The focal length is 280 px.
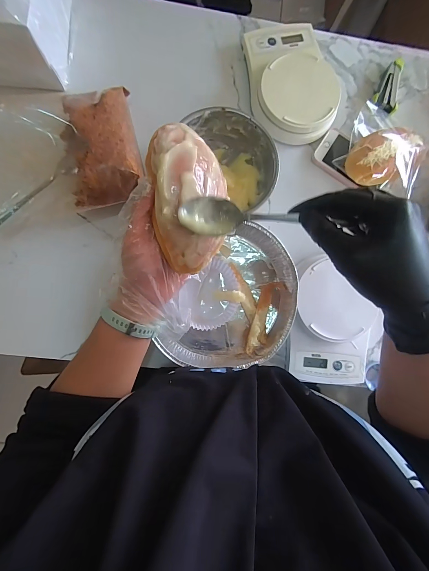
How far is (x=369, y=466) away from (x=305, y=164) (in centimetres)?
43.3

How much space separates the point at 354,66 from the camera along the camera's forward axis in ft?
1.588

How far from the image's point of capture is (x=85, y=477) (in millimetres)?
155

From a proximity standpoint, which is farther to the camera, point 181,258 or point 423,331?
point 181,258

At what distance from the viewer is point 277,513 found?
0.149 meters

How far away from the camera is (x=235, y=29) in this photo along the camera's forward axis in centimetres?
46.9

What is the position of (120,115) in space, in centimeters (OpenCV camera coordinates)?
(-12.9, -23.4, 38.4)

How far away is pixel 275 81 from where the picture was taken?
428 millimetres

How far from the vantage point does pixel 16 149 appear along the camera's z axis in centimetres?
41.0

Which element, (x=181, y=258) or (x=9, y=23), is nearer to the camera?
(x=181, y=258)

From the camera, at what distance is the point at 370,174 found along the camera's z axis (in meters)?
0.430

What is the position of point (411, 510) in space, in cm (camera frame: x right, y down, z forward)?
(10.2, 11.7, 14.4)

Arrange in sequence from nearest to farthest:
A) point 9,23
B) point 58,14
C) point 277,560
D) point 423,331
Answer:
point 277,560 → point 423,331 → point 9,23 → point 58,14

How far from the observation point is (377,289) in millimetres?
208

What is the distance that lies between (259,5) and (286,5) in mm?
135

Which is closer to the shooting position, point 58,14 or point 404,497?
point 404,497

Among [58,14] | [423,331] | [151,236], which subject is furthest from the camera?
[58,14]

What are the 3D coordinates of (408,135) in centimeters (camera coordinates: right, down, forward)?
(31.1, -24.0, 44.7)

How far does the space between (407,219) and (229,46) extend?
45.6 centimetres

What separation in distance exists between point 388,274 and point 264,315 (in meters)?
0.229

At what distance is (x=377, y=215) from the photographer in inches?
7.88

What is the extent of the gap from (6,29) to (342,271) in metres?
0.461

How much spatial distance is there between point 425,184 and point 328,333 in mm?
317
